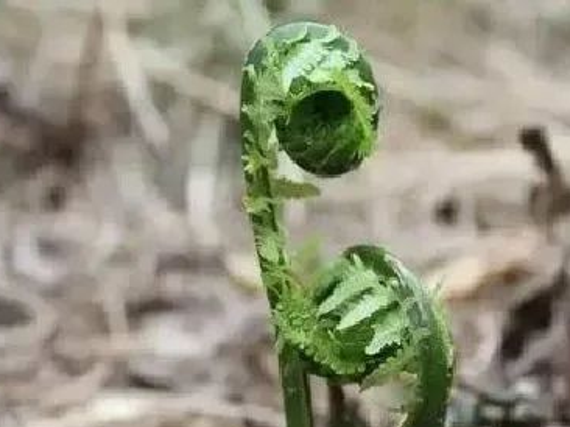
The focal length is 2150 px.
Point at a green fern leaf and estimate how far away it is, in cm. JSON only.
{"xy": [366, 309], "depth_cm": 45.7}
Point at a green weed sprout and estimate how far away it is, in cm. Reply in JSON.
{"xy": [352, 289], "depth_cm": 46.3}
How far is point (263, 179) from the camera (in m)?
0.467
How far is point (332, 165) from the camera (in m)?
0.457
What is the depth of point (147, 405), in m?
0.668
